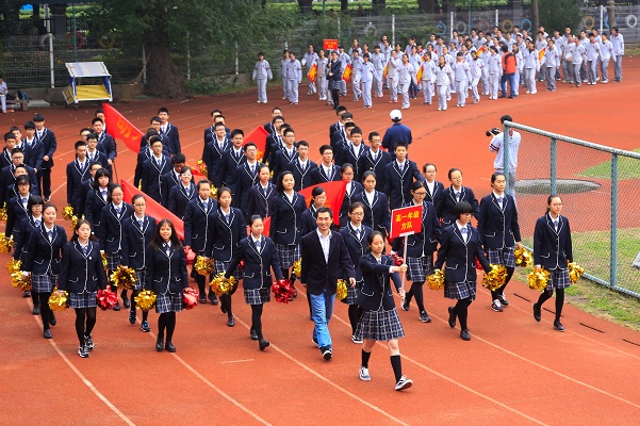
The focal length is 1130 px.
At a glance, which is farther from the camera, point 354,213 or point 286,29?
point 286,29

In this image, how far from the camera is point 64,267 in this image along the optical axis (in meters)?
12.4

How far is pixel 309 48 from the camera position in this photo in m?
35.8

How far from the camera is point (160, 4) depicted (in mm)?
34756

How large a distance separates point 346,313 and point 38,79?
2297 cm

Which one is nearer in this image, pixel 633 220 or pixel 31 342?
pixel 31 342

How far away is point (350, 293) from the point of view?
12730 mm

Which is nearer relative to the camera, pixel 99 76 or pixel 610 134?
pixel 610 134

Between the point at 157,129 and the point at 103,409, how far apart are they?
26.9 ft

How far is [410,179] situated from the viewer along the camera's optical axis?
1620cm

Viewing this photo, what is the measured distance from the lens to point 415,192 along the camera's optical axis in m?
13.9

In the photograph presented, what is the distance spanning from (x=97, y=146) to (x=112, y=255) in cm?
409

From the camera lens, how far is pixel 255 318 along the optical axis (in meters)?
12.9

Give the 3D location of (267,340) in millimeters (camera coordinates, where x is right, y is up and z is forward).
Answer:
(-608, -1484, 13197)

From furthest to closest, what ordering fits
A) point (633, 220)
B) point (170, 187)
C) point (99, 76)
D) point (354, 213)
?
point (99, 76) > point (633, 220) > point (170, 187) > point (354, 213)

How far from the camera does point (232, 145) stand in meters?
17.6

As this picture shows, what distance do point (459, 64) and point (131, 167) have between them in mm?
12228

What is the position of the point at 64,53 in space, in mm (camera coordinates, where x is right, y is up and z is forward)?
(-7999, 4983, 35473)

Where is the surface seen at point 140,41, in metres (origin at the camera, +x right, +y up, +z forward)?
(-5.64, 5.39, 35.50)

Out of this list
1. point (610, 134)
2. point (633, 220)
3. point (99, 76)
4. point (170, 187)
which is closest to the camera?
point (170, 187)

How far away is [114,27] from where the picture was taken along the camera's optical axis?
34630 millimetres

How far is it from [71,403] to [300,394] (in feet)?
7.45

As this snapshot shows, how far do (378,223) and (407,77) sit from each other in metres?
18.8
